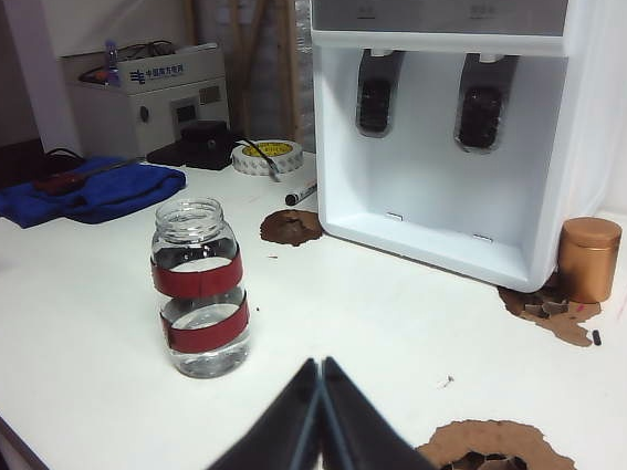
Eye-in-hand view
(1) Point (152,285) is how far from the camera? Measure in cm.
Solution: 50.9 cm.
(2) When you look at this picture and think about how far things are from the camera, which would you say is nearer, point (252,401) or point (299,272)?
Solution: Point (252,401).
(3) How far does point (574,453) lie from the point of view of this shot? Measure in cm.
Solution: 31.4 cm.
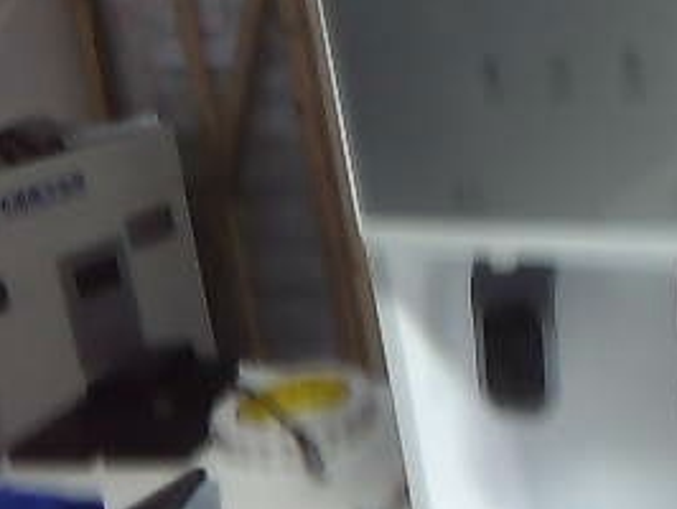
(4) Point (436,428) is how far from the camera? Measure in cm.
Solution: 57.8 cm.
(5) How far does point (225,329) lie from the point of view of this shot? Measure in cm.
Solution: 243.8 cm.
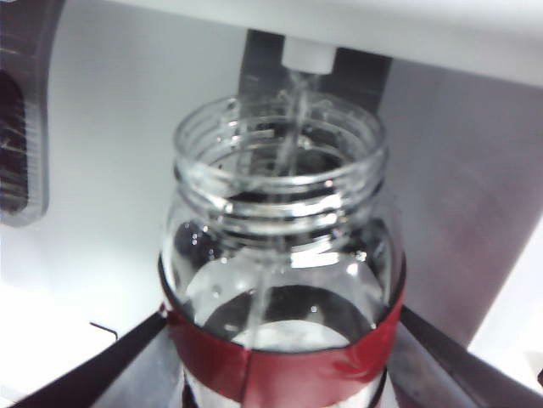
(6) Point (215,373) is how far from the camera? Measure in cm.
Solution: 7.6 cm.
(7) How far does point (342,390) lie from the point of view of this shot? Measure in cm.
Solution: 7.5 cm.
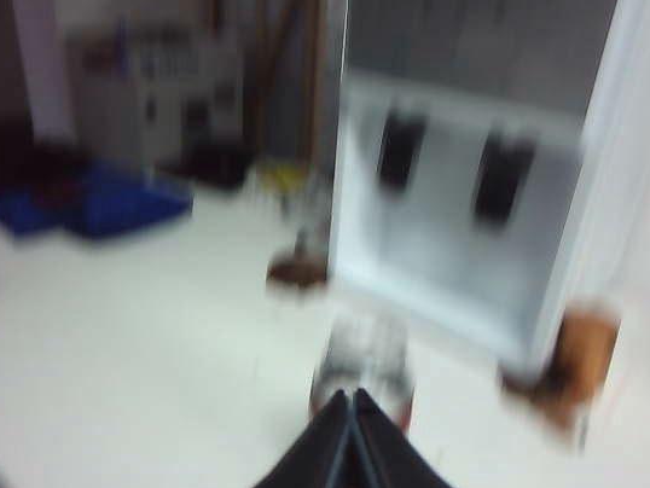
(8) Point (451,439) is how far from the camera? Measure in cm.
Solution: 43.1 cm.
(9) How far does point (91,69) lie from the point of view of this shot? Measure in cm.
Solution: 199.6 cm.
